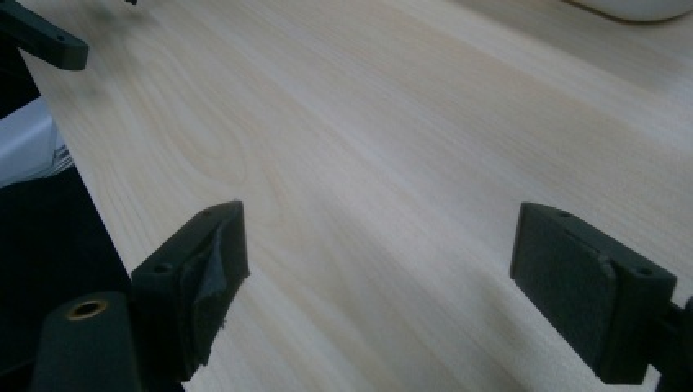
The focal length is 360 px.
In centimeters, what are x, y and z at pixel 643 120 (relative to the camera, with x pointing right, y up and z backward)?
(11.9, 3.1, -14.0)

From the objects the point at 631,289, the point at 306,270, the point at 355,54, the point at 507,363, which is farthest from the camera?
the point at 355,54

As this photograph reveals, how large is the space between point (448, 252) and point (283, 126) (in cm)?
10.0

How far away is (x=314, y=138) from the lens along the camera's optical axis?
0.552 feet

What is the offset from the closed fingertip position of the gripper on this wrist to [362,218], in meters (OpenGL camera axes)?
(-0.002, 0.000, -0.030)

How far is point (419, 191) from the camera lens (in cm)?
14.4

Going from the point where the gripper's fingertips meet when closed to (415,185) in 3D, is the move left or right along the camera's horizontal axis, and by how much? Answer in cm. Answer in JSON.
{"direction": "right", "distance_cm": 2.0}

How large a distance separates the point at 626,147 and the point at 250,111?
16.8 cm

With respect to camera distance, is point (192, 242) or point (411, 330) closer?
point (192, 242)

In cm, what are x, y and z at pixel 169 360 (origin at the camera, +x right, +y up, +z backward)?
(-3.2, -3.0, -6.4)

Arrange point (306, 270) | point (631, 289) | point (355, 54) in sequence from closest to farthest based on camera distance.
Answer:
point (631, 289) < point (306, 270) < point (355, 54)

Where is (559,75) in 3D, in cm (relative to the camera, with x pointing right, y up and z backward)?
(9.6, 5.4, -15.8)

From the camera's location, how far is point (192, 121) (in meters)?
0.192

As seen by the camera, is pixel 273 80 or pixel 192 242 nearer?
pixel 192 242

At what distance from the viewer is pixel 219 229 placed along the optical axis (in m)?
0.080

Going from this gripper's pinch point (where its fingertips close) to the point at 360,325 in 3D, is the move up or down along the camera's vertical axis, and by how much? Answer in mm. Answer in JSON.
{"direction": "down", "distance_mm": 37}

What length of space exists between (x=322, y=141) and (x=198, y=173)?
0.064m

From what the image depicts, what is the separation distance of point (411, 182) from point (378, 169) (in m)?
0.015

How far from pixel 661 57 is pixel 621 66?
1.5cm

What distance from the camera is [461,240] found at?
131 millimetres

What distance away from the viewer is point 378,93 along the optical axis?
0.568 feet

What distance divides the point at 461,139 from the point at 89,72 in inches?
9.47

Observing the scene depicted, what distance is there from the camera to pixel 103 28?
0.255 m

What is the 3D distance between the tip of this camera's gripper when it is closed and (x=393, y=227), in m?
0.027

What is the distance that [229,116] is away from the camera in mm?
188

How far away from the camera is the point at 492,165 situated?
0.471 ft

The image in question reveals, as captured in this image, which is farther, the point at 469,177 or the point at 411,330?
the point at 469,177
